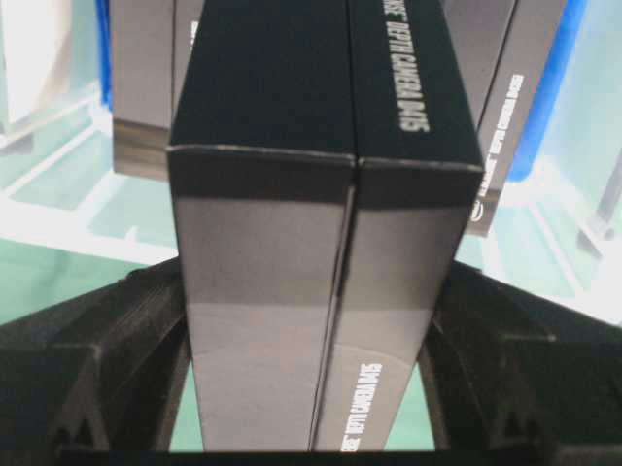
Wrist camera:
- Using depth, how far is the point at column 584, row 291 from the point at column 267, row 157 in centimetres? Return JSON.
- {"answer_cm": 26.0}
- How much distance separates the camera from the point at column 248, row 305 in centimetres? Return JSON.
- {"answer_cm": 12.0}
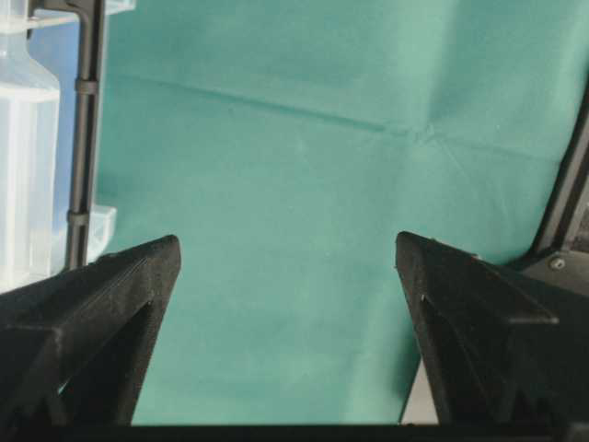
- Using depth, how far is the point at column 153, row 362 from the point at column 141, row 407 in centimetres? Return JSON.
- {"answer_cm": 4.1}
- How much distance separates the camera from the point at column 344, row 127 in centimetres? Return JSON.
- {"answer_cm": 37.3}
